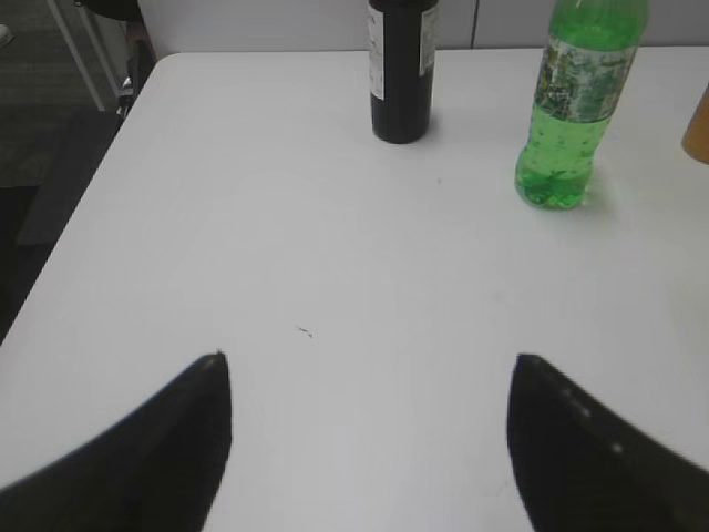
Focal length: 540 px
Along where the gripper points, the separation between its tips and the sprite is 290 mm.
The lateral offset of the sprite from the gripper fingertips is 144 mm right.
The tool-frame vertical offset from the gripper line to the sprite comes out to 34 mm up.
